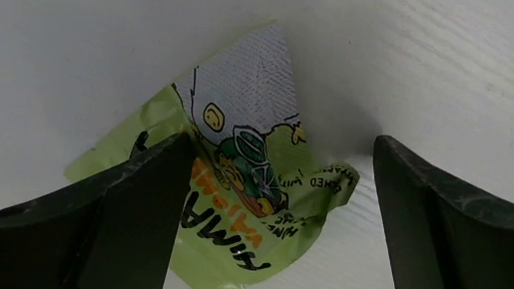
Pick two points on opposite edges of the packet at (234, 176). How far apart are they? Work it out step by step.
Physical size ≈ 8.2 cm
Edge pixels: (162, 89), (299, 256)
Size in pixels = √((299 - 162)² + (256 - 89)²) = 216 px
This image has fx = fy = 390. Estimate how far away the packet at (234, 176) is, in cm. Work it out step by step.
Depth = focal length · physical size / size in pixels = 390 · 8.2 / 216 = 14.8 cm
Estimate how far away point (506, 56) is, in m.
0.142
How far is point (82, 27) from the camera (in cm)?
13.8
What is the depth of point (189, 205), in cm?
15.2
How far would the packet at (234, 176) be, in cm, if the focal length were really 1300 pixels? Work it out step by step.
Depth = focal length · physical size / size in pixels = 1300 · 8.2 / 216 = 49.4 cm
